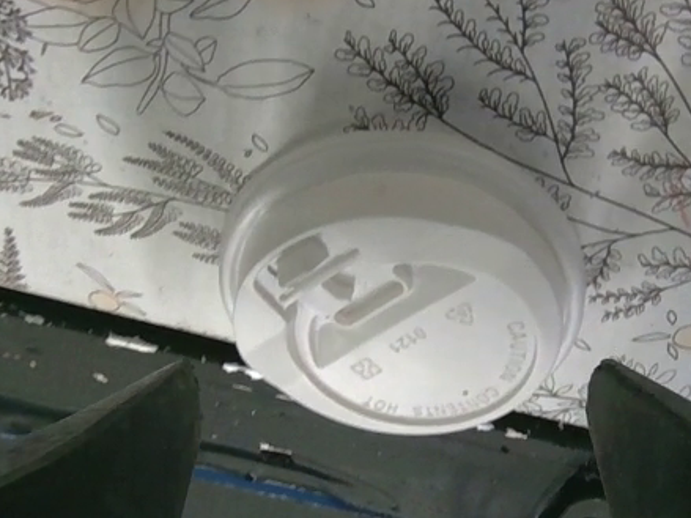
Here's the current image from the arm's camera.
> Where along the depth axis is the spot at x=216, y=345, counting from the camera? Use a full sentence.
The spot at x=216, y=345 lies at roughly 202 millimetres from the camera.
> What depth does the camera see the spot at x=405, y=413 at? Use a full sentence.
In camera coordinates, the spot at x=405, y=413 has a depth of 177 millimetres.
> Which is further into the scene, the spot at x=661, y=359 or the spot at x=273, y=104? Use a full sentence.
Comparing how far the spot at x=661, y=359 and the spot at x=273, y=104 are from the camera, the farther is the spot at x=661, y=359.
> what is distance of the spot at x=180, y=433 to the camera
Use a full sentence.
The range from the camera to the spot at x=180, y=433 is 136 millimetres.
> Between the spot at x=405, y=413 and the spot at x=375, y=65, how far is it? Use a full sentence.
Measured point to point, the spot at x=375, y=65 and the spot at x=405, y=413 are 88 millimetres apart.
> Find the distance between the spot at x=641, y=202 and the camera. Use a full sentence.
Measured from the camera, the spot at x=641, y=202 is 149 millimetres away.
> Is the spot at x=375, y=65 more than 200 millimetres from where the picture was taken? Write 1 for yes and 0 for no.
0
